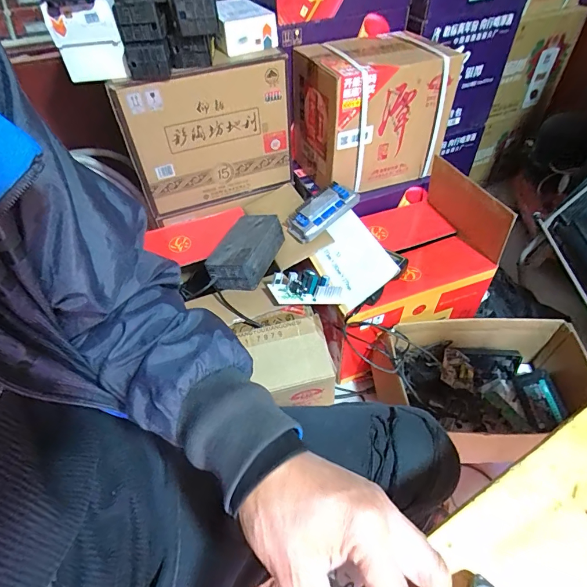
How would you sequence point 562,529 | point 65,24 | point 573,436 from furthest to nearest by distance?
point 65,24 > point 573,436 > point 562,529

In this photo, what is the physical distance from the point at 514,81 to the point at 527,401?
1.01 m

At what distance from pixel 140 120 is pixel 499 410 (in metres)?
1.00

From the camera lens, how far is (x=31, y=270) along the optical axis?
236 millimetres

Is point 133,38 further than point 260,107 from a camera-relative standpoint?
No

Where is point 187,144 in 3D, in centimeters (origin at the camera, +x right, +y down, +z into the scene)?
(-24.4, -34.1, 87.8)

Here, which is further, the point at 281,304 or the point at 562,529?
the point at 281,304

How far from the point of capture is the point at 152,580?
0.35 meters

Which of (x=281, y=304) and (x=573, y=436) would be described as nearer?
(x=573, y=436)

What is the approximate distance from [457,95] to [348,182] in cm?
50.2

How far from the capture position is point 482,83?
1121mm

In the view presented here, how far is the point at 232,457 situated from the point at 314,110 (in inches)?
32.60

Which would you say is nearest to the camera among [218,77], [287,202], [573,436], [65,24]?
[573,436]

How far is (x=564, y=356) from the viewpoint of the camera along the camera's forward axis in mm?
877

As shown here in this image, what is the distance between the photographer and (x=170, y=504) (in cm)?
38.7

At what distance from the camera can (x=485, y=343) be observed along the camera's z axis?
0.91 m

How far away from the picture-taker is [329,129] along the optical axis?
855 millimetres

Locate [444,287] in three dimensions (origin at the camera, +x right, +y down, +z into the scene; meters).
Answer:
(0.333, -0.012, 0.847)

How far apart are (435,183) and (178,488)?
846 mm

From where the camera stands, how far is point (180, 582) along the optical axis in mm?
364

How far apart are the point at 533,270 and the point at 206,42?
109.4 cm

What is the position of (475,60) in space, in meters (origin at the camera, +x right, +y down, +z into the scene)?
(0.500, -0.640, 1.051)

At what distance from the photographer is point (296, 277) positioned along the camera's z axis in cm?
77.3
